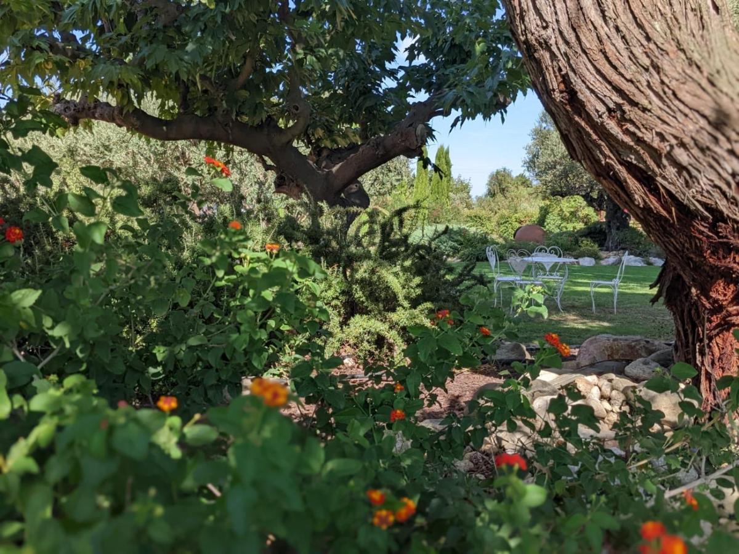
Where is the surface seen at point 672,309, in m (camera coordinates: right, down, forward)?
(1.63, 0.18, 3.09)

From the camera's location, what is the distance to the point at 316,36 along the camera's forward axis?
470 centimetres

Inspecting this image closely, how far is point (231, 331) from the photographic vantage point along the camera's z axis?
71.6 inches

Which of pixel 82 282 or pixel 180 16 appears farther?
pixel 180 16

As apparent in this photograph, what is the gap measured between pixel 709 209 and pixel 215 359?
1747 millimetres

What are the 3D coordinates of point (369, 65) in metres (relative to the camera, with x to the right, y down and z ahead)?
(0.00, -2.33, 6.33)

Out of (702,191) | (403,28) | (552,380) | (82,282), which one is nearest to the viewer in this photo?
(82,282)

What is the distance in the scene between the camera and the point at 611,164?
2115mm

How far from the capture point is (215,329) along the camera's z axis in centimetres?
183

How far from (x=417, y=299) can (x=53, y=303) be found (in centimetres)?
393

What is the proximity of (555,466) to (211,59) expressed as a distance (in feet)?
14.6

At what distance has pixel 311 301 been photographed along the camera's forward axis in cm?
226

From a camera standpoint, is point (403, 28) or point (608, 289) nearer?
point (403, 28)

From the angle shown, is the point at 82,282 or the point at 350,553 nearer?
the point at 350,553

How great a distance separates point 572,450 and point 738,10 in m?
2.79

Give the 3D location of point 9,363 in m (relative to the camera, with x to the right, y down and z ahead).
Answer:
(-0.77, 0.19, 1.24)

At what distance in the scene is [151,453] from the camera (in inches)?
33.4

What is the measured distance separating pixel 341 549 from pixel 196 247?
3307mm

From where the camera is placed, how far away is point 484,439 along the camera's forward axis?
117 inches

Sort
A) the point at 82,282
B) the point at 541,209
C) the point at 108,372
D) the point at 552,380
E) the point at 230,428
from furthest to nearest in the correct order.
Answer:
1. the point at 541,209
2. the point at 552,380
3. the point at 108,372
4. the point at 82,282
5. the point at 230,428

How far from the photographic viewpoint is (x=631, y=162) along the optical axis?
206cm

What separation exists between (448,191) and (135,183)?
65.7 feet

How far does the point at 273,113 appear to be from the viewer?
19.5 ft
